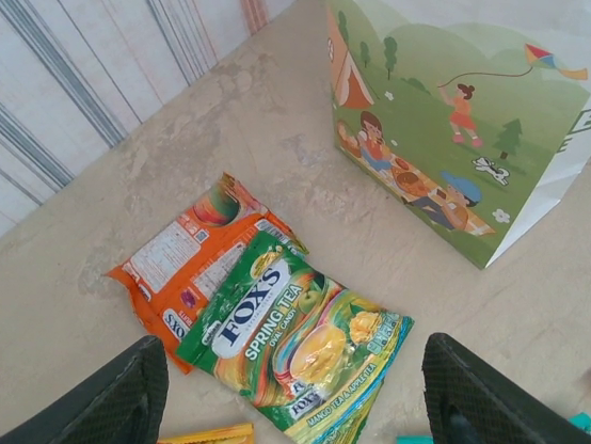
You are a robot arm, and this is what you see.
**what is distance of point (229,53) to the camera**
about 23.6 in

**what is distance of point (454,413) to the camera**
about 3.3 in

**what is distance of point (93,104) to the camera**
about 19.3 in

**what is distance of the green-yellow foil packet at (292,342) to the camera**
about 13.4 in

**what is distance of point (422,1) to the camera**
about 9.3 in

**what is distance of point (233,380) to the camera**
about 13.6 in

